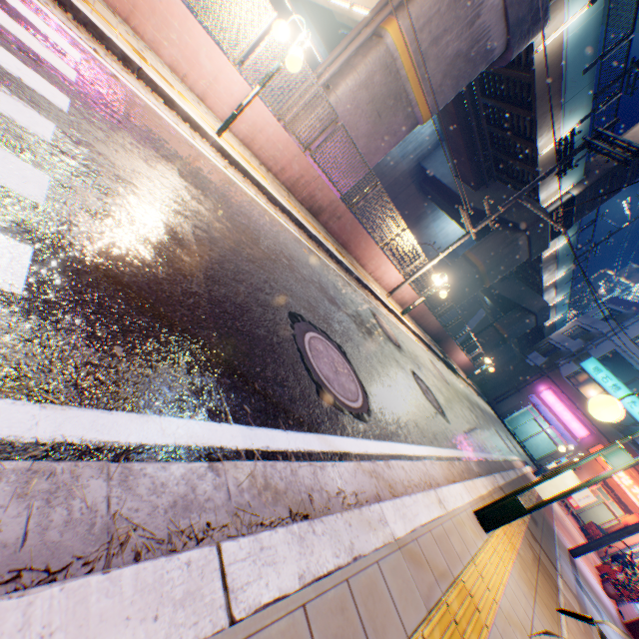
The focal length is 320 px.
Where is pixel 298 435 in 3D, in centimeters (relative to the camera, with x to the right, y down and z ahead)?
(-15, 84, 231)

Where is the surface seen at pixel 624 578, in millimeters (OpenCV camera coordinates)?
(8749, 7431, 9164)

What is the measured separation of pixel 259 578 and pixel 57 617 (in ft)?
2.07

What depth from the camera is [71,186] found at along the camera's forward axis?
81.3 inches

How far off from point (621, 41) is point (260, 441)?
19.4 m

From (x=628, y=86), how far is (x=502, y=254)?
29.5ft

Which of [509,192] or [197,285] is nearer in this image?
[197,285]

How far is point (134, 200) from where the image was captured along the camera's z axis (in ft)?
8.46

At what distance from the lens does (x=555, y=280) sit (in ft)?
87.8

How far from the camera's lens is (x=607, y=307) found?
103 ft

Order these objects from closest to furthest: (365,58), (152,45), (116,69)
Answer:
(116,69), (152,45), (365,58)

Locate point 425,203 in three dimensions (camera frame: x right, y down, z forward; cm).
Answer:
(899, -984, 2702)

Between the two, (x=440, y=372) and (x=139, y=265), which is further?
(x=440, y=372)

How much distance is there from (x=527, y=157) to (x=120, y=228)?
20127mm

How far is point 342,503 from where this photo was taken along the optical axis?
219cm

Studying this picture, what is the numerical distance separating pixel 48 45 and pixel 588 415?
37871 mm

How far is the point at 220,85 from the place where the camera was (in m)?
6.83

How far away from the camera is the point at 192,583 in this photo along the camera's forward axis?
3.20ft

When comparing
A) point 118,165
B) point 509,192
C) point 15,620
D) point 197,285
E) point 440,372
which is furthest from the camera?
point 509,192

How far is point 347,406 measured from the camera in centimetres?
337

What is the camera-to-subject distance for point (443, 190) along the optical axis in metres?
23.0

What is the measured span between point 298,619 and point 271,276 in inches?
133

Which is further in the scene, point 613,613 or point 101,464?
point 613,613
